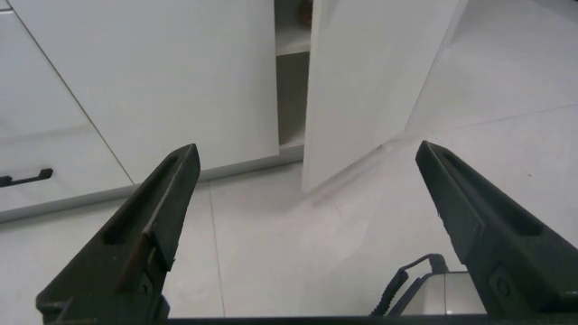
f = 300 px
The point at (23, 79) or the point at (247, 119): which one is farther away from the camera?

The point at (247, 119)

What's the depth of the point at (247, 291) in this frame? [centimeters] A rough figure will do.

70 cm

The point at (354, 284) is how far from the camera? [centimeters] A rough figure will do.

71 cm

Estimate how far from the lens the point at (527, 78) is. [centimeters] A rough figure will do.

126 cm

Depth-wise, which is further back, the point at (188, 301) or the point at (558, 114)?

The point at (558, 114)

